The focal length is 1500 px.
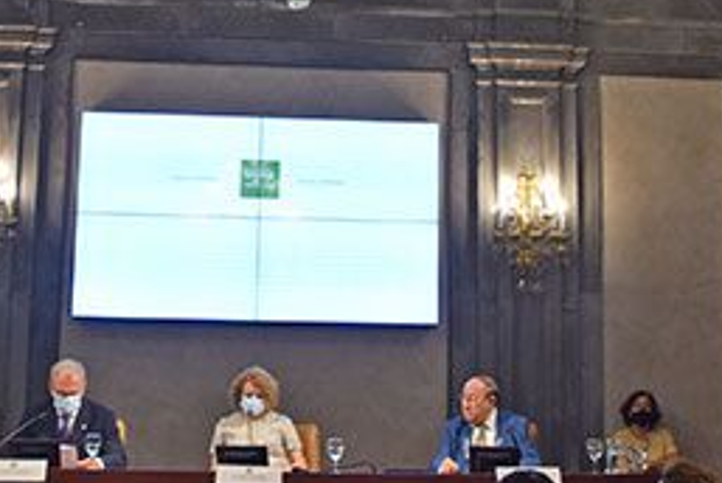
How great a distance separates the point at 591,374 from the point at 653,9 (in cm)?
221

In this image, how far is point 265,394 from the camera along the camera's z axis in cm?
713

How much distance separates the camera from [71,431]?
6.98 metres

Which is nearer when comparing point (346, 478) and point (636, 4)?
point (346, 478)

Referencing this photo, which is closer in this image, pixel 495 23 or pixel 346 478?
pixel 346 478

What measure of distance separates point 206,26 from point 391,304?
191 centimetres

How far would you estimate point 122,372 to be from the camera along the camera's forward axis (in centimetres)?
828

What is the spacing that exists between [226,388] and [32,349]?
1072mm

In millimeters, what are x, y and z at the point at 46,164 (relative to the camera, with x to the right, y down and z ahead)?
(-1752, -431, 8356)

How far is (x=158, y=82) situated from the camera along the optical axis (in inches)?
335

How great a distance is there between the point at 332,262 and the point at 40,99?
1.87 meters

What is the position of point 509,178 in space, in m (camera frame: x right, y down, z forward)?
(0.85, -0.36, 8.53)

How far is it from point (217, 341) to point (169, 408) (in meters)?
0.44

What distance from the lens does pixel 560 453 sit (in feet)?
27.6

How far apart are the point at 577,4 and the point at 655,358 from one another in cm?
211

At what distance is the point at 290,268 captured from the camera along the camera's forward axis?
27.2 ft

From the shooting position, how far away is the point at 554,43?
8630 mm

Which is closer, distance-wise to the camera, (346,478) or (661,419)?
(346,478)

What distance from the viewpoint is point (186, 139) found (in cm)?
837

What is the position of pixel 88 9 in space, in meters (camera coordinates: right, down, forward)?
(-1.56, -1.32, 8.51)

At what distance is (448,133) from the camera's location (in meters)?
8.62
